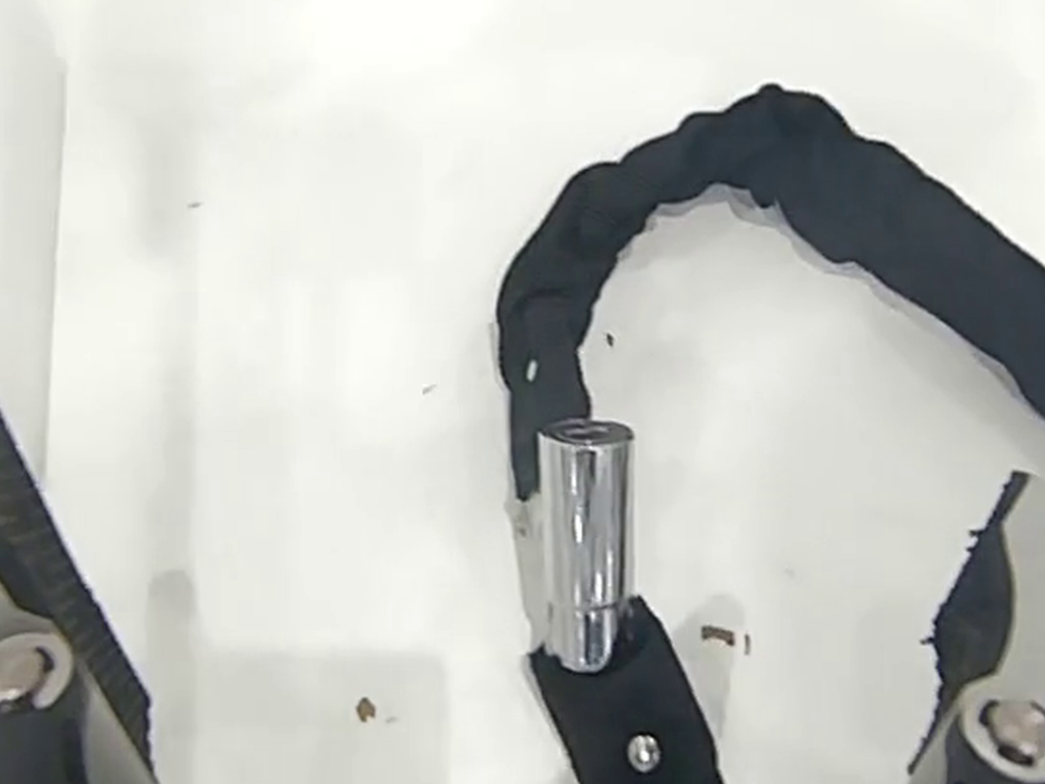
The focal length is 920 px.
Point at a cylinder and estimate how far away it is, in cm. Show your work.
Position in the image: (581, 502)
Endpoints: (538, 546), (630, 547)
Span in pixels = sqrt((630 - 538)**2 + (547 - 546)**2) = 92 px
Physical span ~ 1.8 cm
Distance from the camera = focal length * physical span / span in pixels = 920 * 1.8 / 92 = 18.0 cm
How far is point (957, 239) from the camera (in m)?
0.228
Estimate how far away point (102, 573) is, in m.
0.206
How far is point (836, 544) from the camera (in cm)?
22.5
